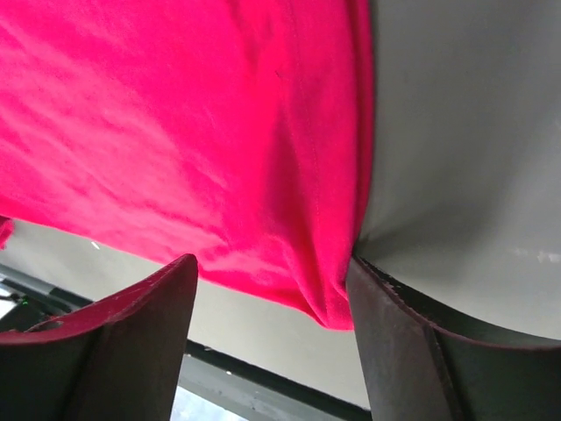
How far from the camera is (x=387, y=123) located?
103 mm

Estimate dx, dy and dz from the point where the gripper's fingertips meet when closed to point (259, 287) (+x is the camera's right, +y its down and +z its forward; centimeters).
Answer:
(-0.8, 2.2, 4.8)

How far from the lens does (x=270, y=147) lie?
0.126 m

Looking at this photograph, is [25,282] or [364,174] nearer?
[364,174]

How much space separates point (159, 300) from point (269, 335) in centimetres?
16.3

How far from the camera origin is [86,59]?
0.457ft

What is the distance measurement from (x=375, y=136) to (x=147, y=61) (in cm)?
8.8

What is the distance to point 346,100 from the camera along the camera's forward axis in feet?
0.335

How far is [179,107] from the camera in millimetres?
134

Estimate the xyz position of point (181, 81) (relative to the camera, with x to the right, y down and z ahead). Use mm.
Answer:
(-36, -48, 125)

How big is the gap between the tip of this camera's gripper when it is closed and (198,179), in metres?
0.051

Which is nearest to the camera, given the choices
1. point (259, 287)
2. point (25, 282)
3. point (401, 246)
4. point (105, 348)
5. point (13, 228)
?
point (105, 348)

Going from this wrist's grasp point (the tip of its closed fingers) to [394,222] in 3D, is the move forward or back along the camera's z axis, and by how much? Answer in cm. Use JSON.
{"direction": "back", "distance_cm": 2.2}

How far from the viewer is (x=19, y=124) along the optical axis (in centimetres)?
19.8

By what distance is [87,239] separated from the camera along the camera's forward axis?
0.914 feet

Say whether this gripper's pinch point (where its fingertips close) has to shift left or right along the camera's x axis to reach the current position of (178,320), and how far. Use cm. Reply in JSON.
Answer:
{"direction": "left", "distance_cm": 3.1}

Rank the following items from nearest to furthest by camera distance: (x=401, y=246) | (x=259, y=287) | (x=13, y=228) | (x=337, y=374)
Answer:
1. (x=401, y=246)
2. (x=259, y=287)
3. (x=337, y=374)
4. (x=13, y=228)

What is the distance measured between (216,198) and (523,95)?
4.80 inches

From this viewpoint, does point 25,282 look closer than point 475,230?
No

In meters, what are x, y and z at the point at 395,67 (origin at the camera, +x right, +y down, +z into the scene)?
(0.031, -0.039, 0.092)

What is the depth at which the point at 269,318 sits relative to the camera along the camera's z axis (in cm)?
23.0

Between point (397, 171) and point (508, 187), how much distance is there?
3.2 cm

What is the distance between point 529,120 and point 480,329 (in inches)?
2.16

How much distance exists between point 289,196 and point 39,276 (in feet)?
1.531

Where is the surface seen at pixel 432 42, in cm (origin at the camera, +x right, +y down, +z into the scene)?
(3.8, -4.3, 8.5)

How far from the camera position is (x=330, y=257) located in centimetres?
14.9

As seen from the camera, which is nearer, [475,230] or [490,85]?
[490,85]
